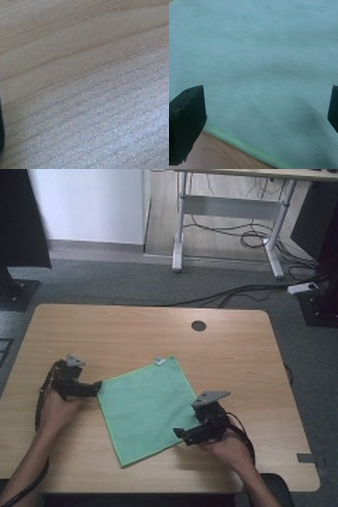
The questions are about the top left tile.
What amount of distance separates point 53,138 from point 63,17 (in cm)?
4.8

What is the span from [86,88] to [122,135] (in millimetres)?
21

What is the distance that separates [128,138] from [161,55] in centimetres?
3.4

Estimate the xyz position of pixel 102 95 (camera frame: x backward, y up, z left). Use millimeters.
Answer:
(-107, -4, -6)

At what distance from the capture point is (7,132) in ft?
0.337

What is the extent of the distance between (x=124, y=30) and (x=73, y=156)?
51 mm

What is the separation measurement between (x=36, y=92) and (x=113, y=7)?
0.045 meters

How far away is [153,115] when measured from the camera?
102 millimetres

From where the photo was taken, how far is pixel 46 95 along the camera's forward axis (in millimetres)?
108

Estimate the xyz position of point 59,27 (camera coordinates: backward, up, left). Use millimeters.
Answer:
(-120, 21, 9)

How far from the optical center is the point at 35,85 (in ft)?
0.360

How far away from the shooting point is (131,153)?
97 millimetres

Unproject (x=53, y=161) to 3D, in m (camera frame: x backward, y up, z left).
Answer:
(-0.098, -0.024, 0.009)

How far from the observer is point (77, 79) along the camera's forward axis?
4.32 inches

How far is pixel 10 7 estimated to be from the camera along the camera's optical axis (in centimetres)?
12.5

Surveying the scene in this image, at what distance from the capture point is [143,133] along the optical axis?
99 mm

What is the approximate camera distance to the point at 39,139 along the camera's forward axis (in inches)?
3.98

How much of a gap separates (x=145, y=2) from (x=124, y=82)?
37mm
